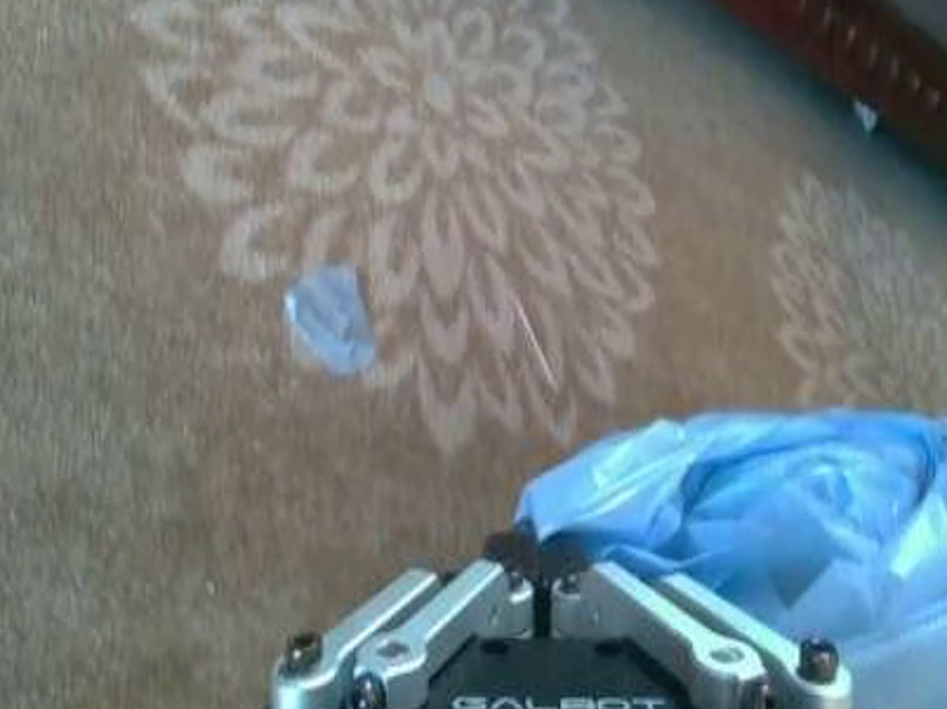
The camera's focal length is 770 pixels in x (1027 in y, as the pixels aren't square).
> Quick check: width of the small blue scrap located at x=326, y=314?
4.6 centimetres
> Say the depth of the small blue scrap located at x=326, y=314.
46.9 centimetres
